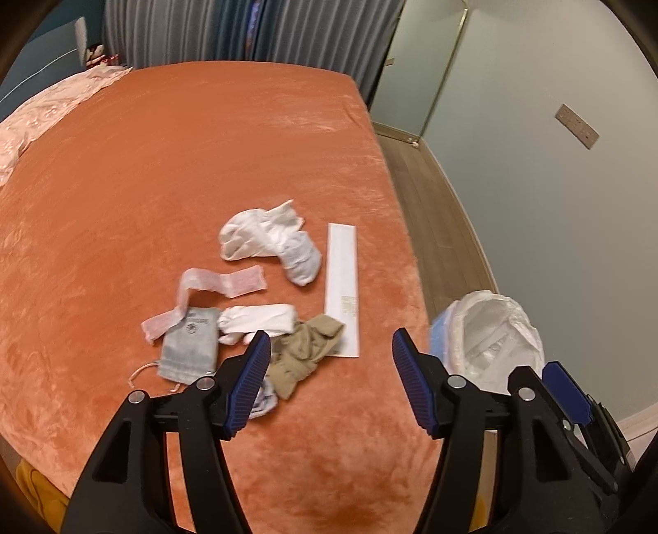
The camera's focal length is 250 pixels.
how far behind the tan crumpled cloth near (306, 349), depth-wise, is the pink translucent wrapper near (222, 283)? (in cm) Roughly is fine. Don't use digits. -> six centimetres
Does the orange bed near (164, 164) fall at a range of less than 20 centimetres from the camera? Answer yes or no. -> no
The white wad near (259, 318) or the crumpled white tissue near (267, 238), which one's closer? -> the white wad
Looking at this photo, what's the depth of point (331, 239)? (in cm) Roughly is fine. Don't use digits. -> forty centimetres
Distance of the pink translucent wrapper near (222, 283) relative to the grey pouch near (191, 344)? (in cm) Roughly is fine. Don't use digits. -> nine centimetres
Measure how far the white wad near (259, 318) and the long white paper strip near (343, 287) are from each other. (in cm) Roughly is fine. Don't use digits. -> fourteen centimetres
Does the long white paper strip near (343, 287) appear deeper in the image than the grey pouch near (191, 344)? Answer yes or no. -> yes
